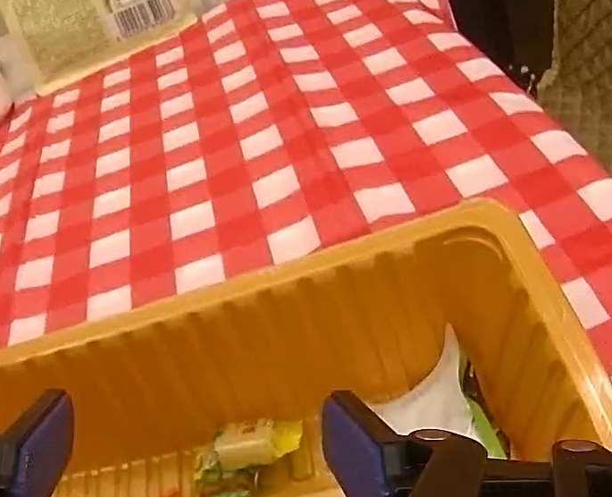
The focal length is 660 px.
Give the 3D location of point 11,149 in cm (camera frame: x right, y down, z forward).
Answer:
(-27.3, -9.3, 57.9)

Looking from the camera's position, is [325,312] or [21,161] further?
[21,161]

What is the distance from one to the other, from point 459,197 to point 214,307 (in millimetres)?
168

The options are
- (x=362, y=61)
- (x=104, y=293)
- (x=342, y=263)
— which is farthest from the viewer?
(x=362, y=61)

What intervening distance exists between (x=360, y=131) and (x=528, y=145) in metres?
0.113

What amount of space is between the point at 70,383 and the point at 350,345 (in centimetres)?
11.9

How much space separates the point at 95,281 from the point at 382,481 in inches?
13.07

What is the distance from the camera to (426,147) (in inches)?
15.97

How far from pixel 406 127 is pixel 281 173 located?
8.7 centimetres

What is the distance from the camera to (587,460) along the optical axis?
3.43 inches

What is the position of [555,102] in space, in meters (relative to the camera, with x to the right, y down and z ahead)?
(0.385, -0.217, 0.955)

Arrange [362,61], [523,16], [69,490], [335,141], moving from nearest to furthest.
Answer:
[69,490] < [335,141] < [362,61] < [523,16]

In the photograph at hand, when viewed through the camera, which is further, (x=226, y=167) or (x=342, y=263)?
(x=226, y=167)

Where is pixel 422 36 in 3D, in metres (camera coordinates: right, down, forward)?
(0.097, -0.169, 0.517)

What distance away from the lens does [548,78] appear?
0.997 metres

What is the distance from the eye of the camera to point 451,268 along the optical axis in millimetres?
257

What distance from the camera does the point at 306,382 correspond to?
0.905 ft

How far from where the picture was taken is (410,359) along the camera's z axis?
0.901 ft

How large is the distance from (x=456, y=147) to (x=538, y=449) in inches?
8.76

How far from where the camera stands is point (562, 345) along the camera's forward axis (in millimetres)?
199

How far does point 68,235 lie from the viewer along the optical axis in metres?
0.441

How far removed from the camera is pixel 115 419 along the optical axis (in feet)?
0.913

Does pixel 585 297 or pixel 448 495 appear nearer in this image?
pixel 448 495
